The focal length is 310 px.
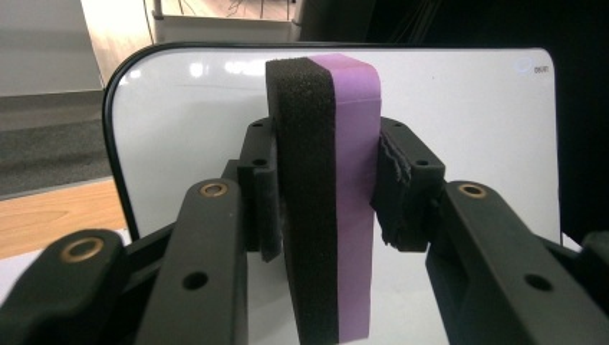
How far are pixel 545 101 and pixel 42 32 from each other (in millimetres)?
1507

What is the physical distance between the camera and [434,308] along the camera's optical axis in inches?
9.04

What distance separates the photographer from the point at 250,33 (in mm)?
1690

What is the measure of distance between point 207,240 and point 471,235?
0.053 m

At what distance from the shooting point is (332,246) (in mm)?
113

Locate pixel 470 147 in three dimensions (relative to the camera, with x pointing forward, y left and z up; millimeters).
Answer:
(242, -129, 20)

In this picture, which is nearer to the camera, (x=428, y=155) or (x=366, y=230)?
(x=428, y=155)

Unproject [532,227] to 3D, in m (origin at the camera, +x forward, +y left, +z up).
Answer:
(0.307, -0.226, -0.055)

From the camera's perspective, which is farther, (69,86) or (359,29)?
(359,29)

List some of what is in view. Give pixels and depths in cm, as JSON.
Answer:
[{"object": "rounded eraser", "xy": [326, 194], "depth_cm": 10.6}]

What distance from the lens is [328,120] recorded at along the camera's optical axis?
0.096 meters

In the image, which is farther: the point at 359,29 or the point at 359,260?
the point at 359,29

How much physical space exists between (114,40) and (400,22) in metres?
1.160

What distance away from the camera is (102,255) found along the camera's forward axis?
0.058 metres

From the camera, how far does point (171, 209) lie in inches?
5.07

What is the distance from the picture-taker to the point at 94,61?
4.198 ft

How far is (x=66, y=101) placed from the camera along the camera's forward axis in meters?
1.301

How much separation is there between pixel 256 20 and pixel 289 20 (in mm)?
224
